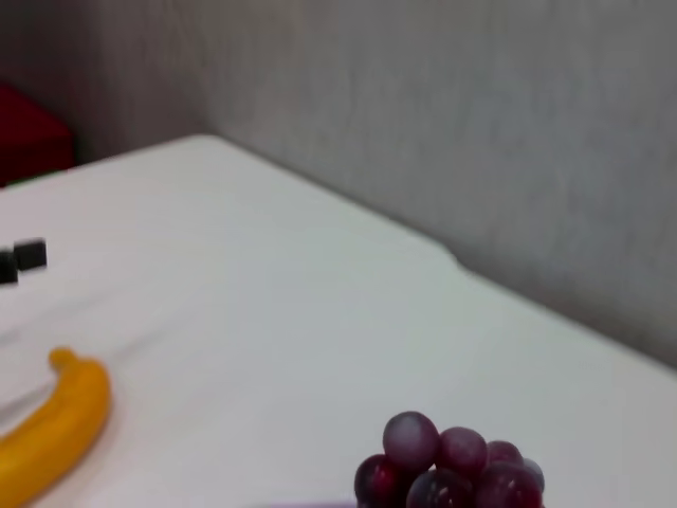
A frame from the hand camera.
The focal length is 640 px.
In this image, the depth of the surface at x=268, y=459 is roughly forty-two centimetres.
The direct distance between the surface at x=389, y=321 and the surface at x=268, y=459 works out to eighteen centimetres.
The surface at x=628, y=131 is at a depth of fifty-two centimetres.
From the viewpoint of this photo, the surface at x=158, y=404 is forty-five centimetres away.
